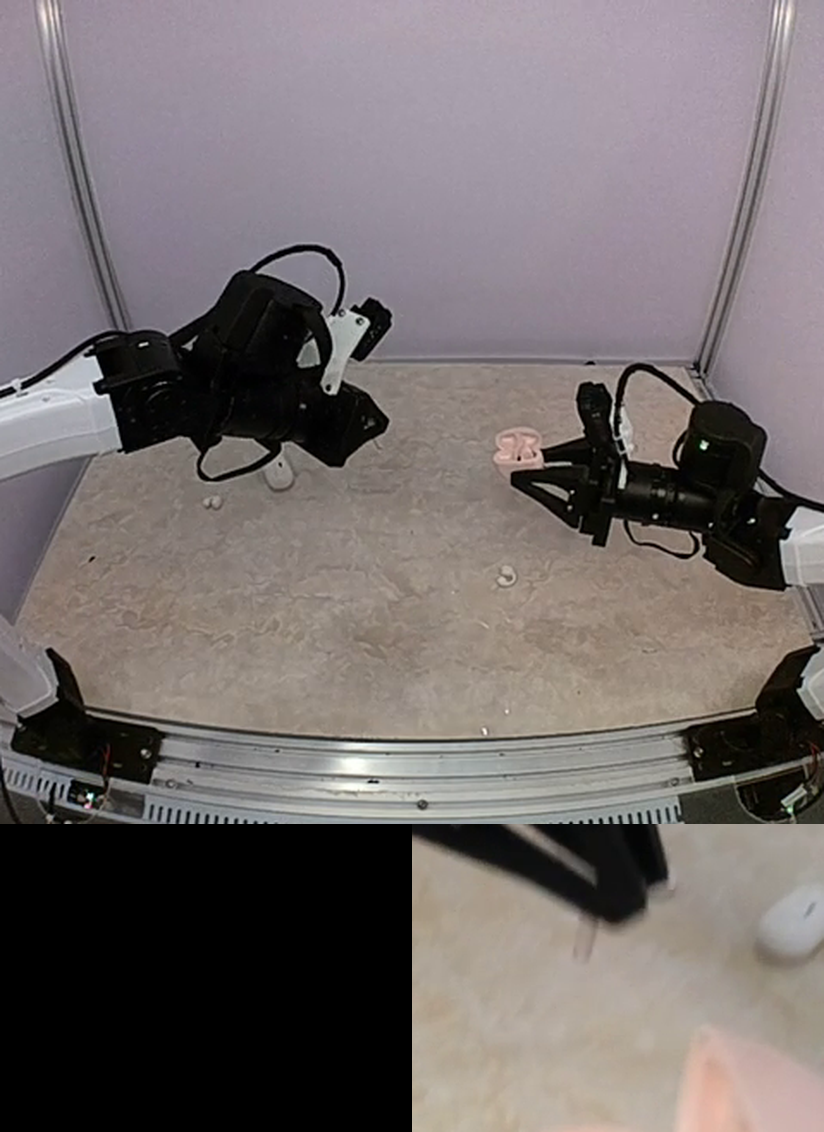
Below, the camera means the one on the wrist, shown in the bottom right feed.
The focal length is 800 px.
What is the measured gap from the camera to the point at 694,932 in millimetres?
527

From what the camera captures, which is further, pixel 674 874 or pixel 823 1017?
pixel 674 874

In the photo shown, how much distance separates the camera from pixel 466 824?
0.748ft

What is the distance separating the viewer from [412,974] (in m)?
0.52

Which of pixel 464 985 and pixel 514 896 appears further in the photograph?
pixel 514 896

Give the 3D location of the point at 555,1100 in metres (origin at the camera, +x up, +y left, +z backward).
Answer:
(-0.065, 0.033, -0.424)

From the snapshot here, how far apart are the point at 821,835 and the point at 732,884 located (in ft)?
0.32

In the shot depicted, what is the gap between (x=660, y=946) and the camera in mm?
520

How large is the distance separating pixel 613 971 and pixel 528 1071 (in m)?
0.10

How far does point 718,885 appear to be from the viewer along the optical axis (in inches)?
22.37

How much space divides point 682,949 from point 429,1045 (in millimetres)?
170

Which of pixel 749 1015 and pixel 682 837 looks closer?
pixel 749 1015

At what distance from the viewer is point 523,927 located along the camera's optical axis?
1.795ft

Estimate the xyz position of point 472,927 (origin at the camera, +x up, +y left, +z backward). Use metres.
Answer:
(0.035, 0.102, -0.552)

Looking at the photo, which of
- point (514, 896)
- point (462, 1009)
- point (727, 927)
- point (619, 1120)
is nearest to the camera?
point (619, 1120)

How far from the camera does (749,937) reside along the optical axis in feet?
1.70

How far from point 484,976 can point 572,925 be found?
7.4 cm

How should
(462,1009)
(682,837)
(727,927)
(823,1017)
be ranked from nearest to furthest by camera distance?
(823,1017), (462,1009), (727,927), (682,837)

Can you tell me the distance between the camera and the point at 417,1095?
432 mm

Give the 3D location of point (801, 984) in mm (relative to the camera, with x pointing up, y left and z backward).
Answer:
(-4, -111, -479)

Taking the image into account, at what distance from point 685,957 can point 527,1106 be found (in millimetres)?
149

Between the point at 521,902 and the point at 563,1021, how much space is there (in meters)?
0.13

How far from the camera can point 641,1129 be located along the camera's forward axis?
15.85 inches
